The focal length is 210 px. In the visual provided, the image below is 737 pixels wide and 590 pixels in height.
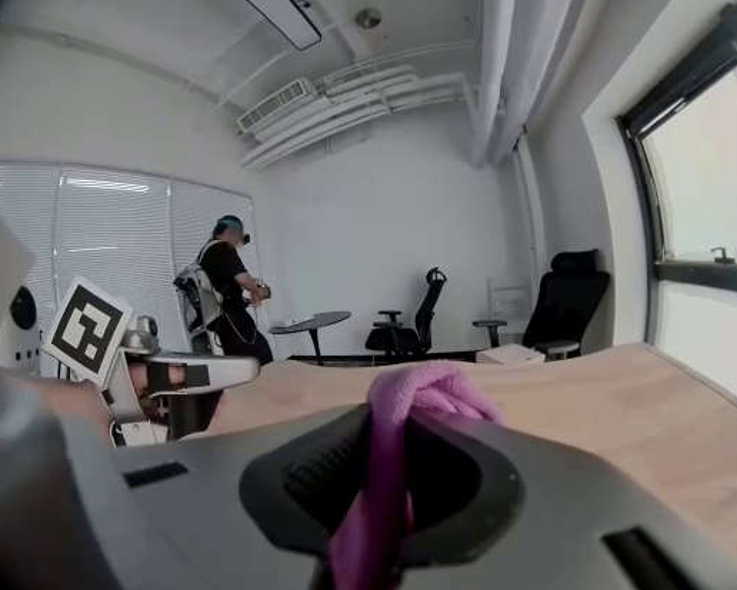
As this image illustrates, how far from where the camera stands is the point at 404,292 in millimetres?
2266

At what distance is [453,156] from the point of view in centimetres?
191.1

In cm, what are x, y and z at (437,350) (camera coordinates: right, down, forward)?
(73.9, 60.0, 219.4)

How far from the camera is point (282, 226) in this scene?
2759mm

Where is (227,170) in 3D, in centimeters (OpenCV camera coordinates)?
(-175.1, -152.4, 222.4)

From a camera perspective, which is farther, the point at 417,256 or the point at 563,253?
the point at 417,256

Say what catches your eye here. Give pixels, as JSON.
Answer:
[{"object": "cloth", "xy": [386, 489]}]

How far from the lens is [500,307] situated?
186.0 centimetres

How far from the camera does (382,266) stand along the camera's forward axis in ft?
7.642

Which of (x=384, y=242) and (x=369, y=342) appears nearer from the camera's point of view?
(x=369, y=342)

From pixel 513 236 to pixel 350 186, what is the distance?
1.845 meters

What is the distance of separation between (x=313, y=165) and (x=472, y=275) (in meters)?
2.344

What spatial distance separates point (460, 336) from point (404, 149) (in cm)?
212.0

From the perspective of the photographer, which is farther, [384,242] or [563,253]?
[384,242]

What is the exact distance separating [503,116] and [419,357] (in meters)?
2.184

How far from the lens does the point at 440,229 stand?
2.058m

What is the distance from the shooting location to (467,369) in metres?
0.545

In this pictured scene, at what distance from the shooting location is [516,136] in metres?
1.209
